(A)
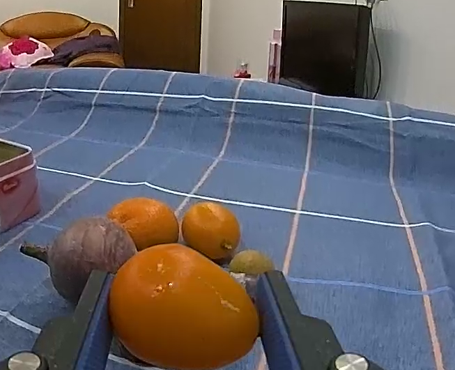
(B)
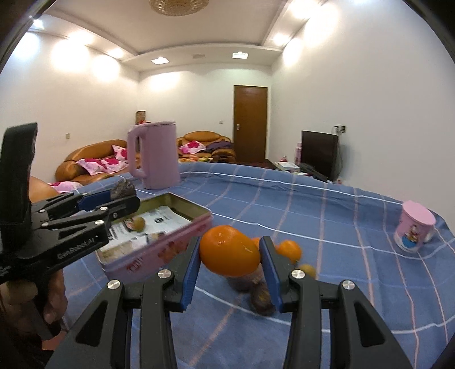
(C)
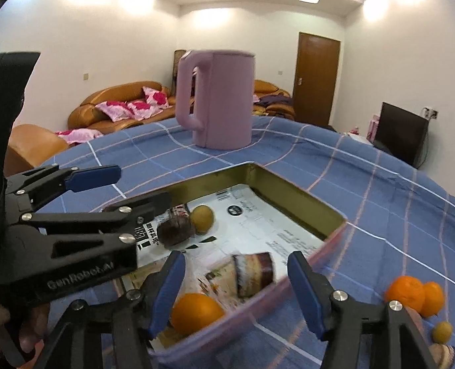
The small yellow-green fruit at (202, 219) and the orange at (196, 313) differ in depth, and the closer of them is the orange.
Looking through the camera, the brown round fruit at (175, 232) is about 17.6 centimeters away.
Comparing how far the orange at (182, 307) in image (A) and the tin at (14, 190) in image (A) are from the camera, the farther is the tin.
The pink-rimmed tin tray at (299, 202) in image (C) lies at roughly 22.0 centimeters from the camera.
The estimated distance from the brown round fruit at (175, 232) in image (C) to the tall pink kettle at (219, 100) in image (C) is 29.6 centimeters.
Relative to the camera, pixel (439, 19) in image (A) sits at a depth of 128.0 centimeters.
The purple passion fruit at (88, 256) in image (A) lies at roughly 19.3 centimeters from the camera.
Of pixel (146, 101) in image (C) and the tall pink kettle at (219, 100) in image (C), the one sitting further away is pixel (146, 101) in image (C).
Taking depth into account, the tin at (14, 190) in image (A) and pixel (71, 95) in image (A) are 28.0 centimeters apart.
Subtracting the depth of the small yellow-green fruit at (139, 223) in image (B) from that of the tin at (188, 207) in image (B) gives 4.8 centimeters.
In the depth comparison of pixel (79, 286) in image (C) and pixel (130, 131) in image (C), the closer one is pixel (79, 286) in image (C).
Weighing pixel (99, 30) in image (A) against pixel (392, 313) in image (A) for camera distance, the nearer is pixel (392, 313) in image (A).
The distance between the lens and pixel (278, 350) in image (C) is 10.6 centimeters.
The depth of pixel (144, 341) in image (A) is 10.0 centimeters.
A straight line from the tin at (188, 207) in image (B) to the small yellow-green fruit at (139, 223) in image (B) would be 10.3 centimeters long.
